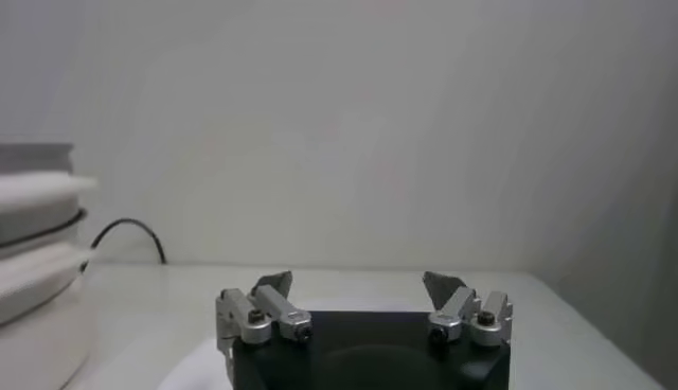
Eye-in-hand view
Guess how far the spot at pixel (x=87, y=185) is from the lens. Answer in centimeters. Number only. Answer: 28.2
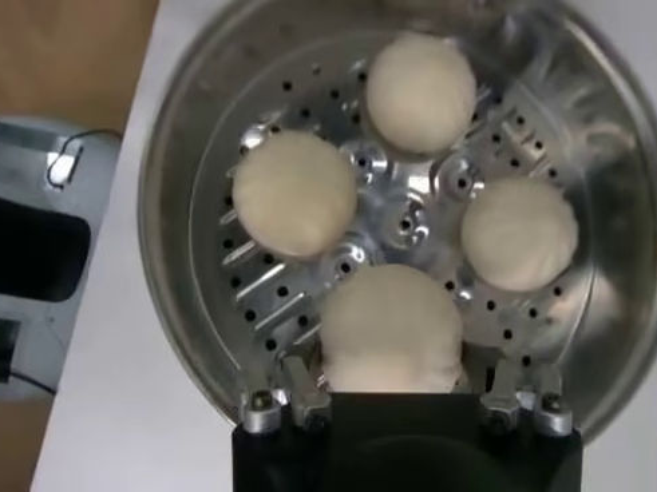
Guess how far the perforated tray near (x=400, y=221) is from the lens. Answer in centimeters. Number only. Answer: 29.4
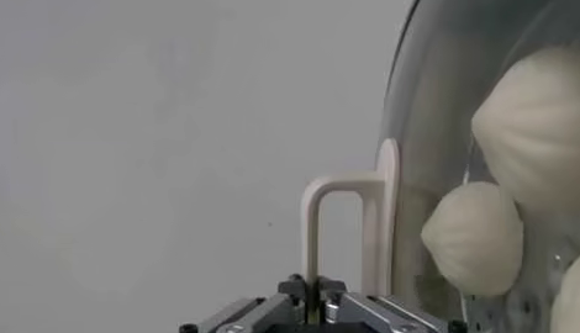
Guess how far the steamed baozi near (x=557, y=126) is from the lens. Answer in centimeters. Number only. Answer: 16.9
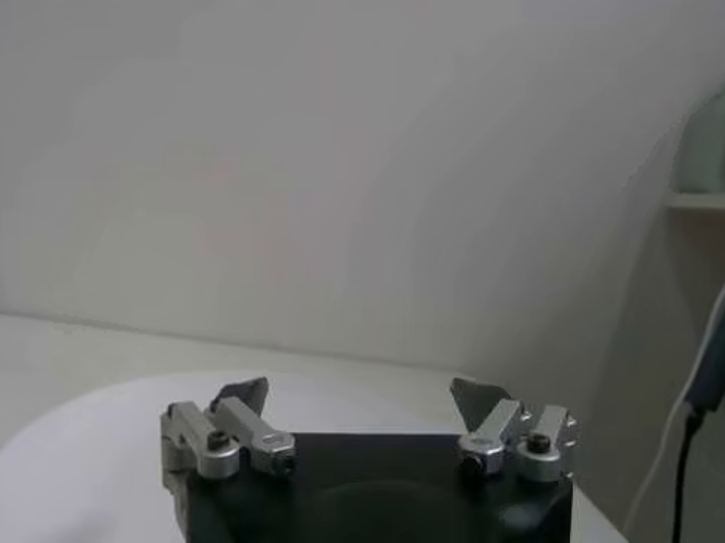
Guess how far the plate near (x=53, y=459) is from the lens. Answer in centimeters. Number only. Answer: 29.4
